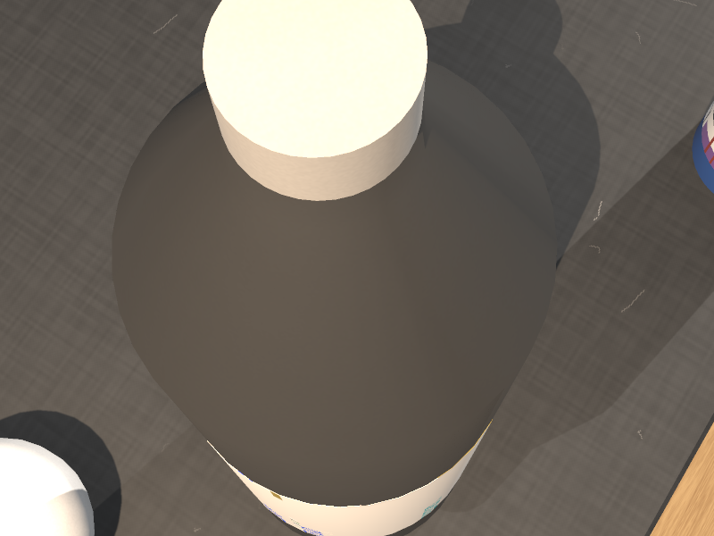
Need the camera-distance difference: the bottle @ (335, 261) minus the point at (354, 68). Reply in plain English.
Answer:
The front-to-back separation from the point at (354, 68) back to the bottle @ (335, 261) is 0.025 m.
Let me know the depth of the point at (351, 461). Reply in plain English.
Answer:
The z-distance from the camera to the point at (351, 461) is 0.217 m.
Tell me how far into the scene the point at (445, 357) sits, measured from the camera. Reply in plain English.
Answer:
From the viewpoint of this photo, the point at (445, 357) is 0.205 m away.
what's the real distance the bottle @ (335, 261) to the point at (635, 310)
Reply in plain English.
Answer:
Straight-line distance, the bottle @ (335, 261) to the point at (635, 310): 0.308 m.
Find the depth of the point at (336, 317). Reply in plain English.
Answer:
The camera is separated from the point at (336, 317) by 0.189 m.
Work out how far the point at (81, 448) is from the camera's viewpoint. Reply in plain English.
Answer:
The z-distance from the camera to the point at (81, 448) is 0.452 m.
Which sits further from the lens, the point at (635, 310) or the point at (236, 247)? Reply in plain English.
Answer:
Out of the point at (236, 247) and the point at (635, 310), the one further from the camera is the point at (635, 310).
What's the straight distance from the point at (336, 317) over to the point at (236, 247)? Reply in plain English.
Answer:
The actual distance between the point at (336, 317) and the point at (236, 247) is close to 0.020 m.
